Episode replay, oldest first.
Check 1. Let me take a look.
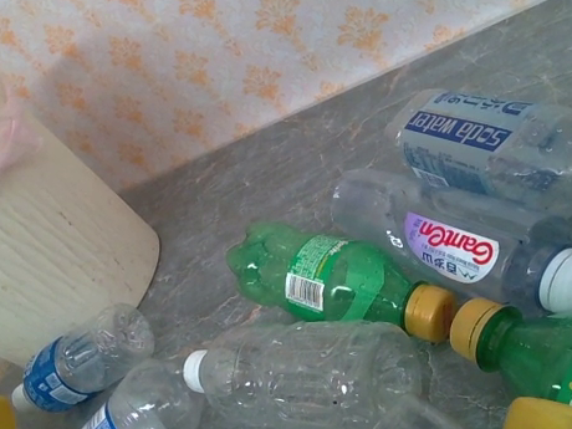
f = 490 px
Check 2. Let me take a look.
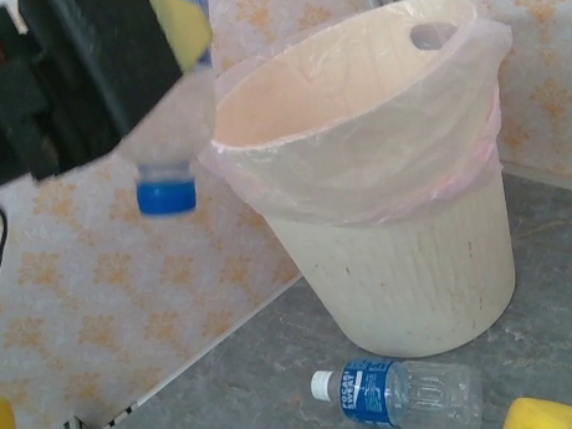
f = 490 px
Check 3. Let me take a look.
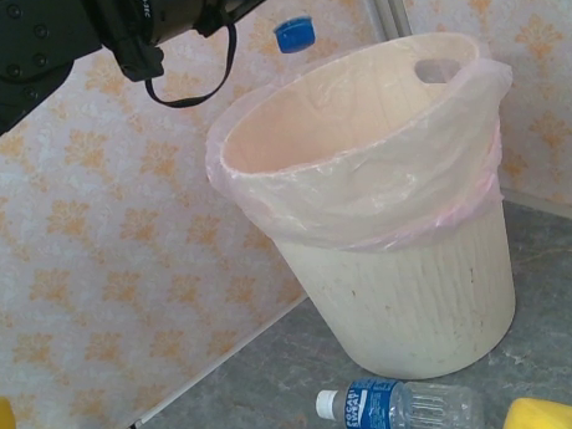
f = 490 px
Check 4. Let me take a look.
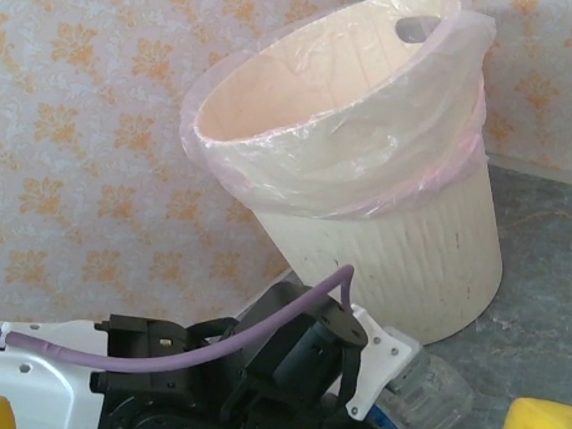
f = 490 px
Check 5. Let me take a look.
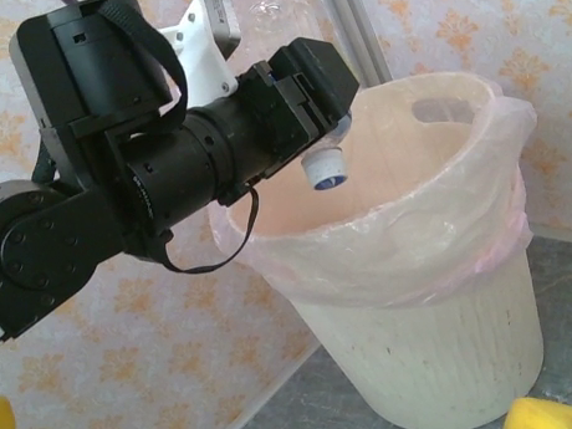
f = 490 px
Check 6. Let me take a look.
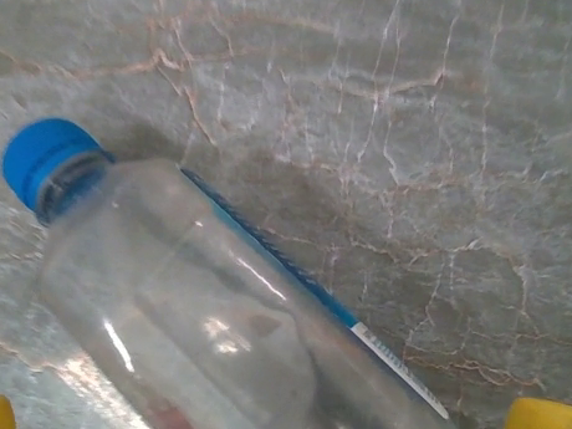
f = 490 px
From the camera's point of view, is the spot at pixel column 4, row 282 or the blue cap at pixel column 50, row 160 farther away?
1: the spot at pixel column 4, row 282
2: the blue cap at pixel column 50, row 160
1
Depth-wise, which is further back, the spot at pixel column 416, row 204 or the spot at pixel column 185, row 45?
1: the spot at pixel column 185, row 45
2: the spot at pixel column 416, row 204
1
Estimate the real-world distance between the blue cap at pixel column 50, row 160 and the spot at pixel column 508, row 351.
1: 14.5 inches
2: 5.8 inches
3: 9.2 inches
2
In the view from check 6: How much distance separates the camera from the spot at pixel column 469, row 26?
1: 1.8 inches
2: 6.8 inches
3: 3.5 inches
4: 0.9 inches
2
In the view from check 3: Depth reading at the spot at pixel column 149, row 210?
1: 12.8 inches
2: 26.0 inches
2
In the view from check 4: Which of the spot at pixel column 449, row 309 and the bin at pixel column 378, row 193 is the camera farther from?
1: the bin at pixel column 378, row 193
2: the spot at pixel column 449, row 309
2
